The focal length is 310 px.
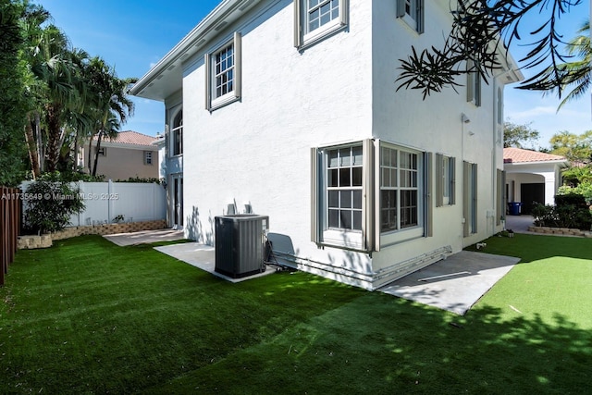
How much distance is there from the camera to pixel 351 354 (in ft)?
11.0

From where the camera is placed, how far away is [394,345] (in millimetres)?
3545

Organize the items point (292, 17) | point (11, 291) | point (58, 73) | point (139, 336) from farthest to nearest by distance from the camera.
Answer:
point (58, 73)
point (292, 17)
point (11, 291)
point (139, 336)

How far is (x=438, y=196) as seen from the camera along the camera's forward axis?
296 inches

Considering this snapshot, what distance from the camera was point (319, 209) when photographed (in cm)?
630

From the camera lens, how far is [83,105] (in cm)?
1305

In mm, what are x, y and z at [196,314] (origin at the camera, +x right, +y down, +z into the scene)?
(-1438, 1699, 4422)

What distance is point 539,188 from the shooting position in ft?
76.0

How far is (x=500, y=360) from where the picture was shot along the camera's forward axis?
3227mm

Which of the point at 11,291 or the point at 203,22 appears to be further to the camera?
the point at 203,22

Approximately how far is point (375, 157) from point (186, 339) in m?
4.03

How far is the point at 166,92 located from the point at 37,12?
6.80 metres

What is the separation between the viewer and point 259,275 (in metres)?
6.52

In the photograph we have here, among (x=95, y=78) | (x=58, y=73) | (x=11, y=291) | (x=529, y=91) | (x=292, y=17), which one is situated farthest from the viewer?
(x=95, y=78)

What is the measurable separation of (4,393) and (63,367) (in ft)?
1.50

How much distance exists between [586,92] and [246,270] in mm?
21597

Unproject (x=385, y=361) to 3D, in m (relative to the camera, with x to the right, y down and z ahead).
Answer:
(0.94, 1.73, 3.22)

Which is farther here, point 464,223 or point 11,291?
point 464,223

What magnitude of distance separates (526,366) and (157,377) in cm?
367

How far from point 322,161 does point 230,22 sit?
546 centimetres

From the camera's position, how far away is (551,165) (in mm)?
18562

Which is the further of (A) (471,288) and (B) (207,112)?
(B) (207,112)

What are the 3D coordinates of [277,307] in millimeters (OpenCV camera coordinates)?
(-277, 1688, 4688)
